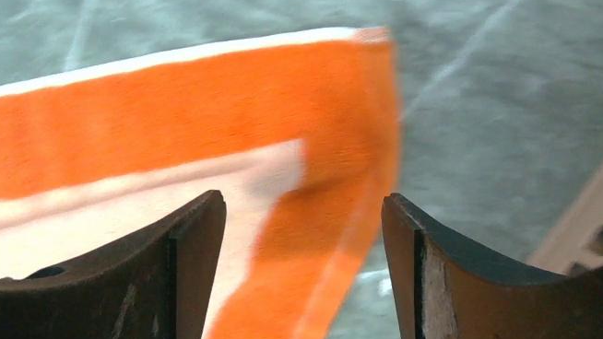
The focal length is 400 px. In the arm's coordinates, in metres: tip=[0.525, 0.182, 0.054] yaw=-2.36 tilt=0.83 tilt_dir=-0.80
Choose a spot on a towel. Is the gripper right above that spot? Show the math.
Towel: at (67, 155)
Where the gripper would land: (305, 186)
Error right in the image ≈ -0.112 m
Error up in the image ≈ 0.015 m
Image right, in the arm's axes = (cos(yaw), sin(yaw)) = (cos(-2.36), sin(-2.36)) = (-0.710, -0.704)
Image up, in the arm's axes = (-sin(yaw), cos(yaw)) = (0.704, -0.710)
Move = error right × image right + error up × image up = -0.112 × (-0.710, -0.704) + 0.015 × (0.704, -0.710) = (0.090, 0.068) m
New position = tip + move = (0.525, 0.182) + (0.090, 0.068) = (0.615, 0.250) m
Distance to move = √(0.090² + 0.068²) = 0.113 m
Lined up (within 0.02 m)? 0.113 ≥ 0.02, so no
